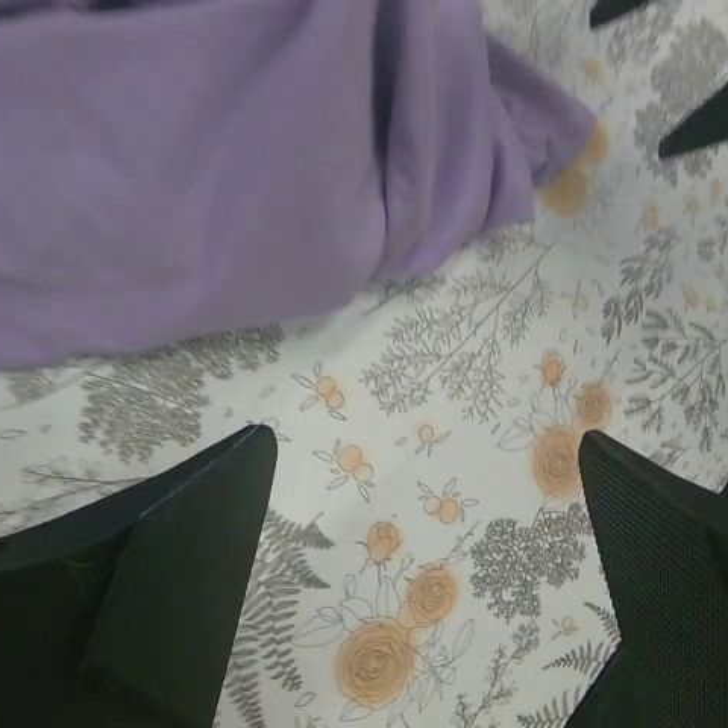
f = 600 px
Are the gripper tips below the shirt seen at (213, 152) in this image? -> Yep
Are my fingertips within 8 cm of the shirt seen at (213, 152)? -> Nope
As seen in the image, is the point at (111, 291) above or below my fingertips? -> Above
